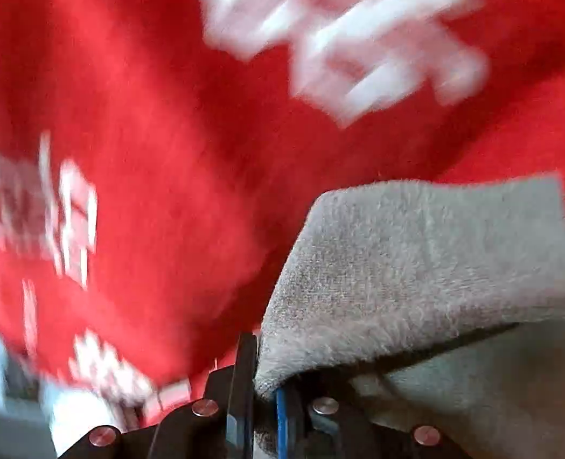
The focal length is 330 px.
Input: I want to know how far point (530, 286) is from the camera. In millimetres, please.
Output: 81 millimetres
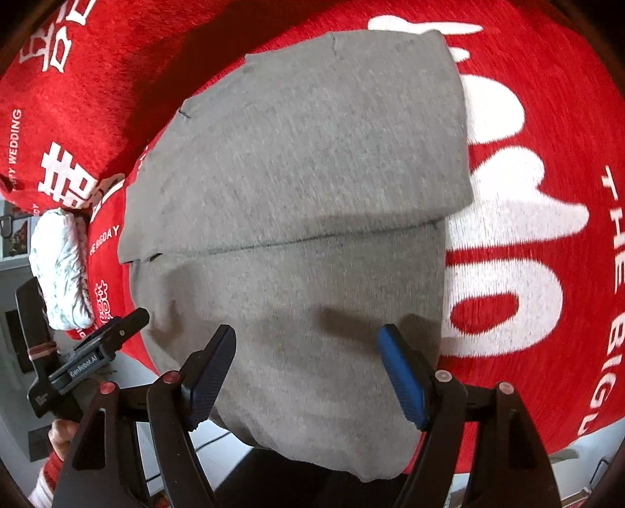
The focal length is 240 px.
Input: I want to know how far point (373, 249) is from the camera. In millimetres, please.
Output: 135 millimetres
